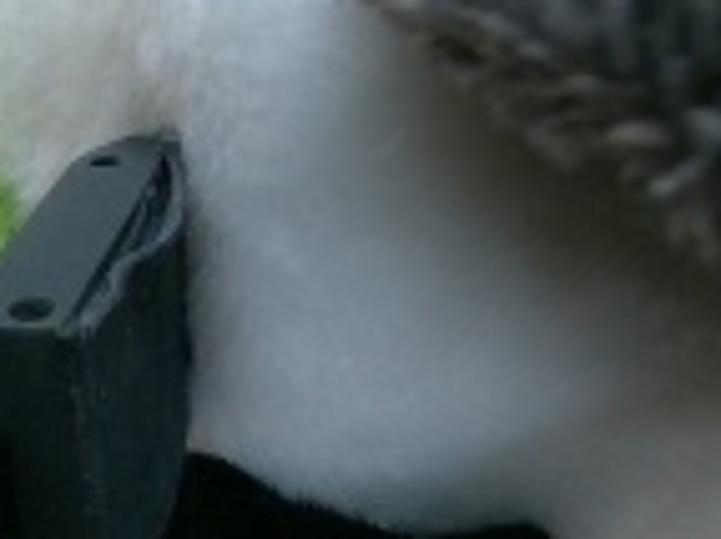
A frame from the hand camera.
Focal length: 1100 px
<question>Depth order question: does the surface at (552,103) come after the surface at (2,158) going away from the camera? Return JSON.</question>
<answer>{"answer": false}</answer>
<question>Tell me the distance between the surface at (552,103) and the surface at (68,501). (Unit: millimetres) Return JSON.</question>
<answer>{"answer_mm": 41}</answer>
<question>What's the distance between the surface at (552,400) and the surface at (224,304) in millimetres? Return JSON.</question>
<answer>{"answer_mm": 29}</answer>
